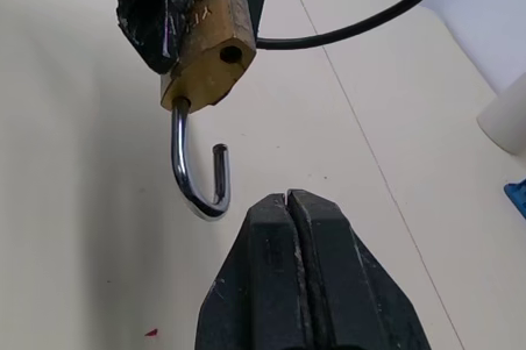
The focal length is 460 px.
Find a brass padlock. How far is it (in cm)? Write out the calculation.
Position in the image: (217, 55)
Edges: (185, 36), (251, 63)
Size in pixels = sqrt((251 - 185)^2 + (63 - 36)^2) = 71 px
True size ≈ 1.6 cm
Depth = focal length * true size / size in pixels = 460 * 1.6 / 71 = 10.4 cm
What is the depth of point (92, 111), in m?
0.29
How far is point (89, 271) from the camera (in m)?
0.22
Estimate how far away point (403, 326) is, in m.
0.06
